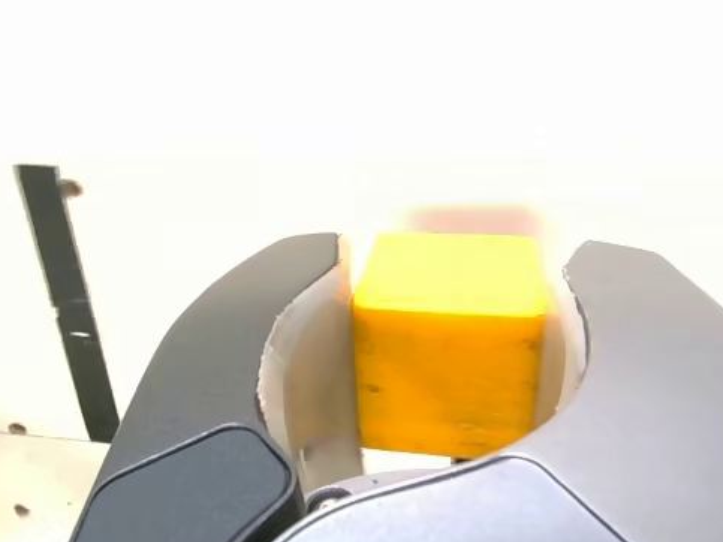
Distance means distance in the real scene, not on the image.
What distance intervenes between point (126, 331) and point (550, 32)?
0.704ft

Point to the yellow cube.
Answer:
(449, 342)

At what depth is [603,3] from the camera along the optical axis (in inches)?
7.64

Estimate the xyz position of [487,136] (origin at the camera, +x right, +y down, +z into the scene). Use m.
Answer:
(0.046, -0.049, 0.216)

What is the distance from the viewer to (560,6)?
19.5 cm

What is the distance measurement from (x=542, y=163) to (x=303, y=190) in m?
0.091

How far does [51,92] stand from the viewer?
0.723 ft

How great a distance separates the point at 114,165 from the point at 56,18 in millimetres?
54

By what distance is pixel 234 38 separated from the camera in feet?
0.679

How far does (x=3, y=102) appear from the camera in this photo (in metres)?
0.223

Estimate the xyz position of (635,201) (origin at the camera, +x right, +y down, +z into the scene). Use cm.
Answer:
(10.3, -2.6, 22.2)

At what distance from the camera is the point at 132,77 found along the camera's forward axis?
216 millimetres

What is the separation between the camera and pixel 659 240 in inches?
8.99

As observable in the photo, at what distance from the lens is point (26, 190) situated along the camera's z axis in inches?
9.43

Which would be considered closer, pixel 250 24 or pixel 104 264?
pixel 250 24

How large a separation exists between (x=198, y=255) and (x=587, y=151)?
0.521ft

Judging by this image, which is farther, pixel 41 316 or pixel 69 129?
pixel 41 316

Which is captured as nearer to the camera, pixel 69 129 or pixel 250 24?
pixel 250 24
